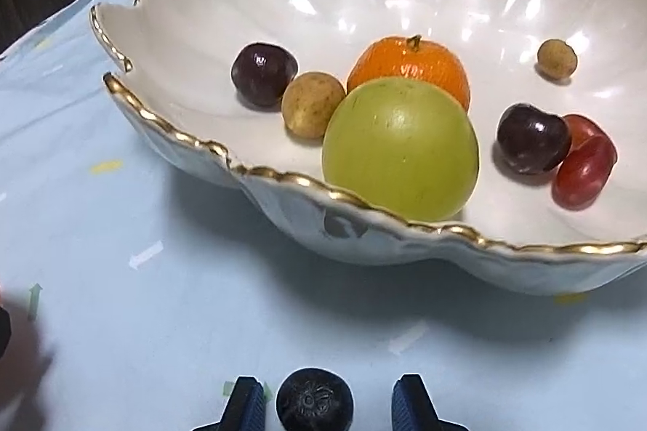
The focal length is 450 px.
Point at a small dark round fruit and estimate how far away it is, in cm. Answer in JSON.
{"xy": [262, 71], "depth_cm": 17.1}
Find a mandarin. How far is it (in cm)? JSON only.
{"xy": [415, 57], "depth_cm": 14.8}
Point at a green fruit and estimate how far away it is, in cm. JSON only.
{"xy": [399, 139], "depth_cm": 11.6}
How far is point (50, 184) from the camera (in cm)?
17.1
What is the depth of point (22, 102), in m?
0.204
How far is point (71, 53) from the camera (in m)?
0.233
